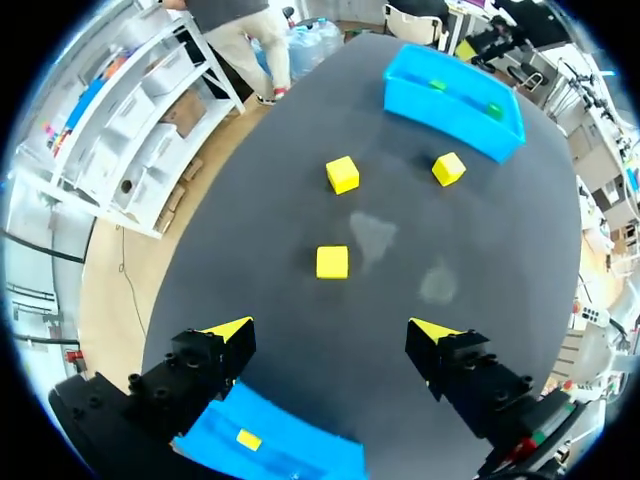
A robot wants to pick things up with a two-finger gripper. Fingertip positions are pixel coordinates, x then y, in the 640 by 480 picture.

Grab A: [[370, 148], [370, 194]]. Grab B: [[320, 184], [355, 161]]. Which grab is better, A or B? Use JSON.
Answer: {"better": "B", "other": "misses"}

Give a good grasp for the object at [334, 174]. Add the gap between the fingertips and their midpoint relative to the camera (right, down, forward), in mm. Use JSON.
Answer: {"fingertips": [[323, 187], [362, 172]], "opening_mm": 53, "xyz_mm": [17, -82, 256]}

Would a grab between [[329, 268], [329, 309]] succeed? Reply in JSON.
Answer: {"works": false, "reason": "finger_hits_object"}

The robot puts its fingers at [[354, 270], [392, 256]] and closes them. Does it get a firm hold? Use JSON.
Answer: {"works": false, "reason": "finger_hits_object"}

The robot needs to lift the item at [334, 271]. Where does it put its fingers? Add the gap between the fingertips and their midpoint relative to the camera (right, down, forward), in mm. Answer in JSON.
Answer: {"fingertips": [[310, 264], [357, 264]], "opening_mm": 52, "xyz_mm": [5, 23, 234]}

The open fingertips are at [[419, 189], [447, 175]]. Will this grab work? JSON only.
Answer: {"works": false, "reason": "finger_hits_object"}

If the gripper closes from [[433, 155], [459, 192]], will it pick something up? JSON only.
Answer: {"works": true}

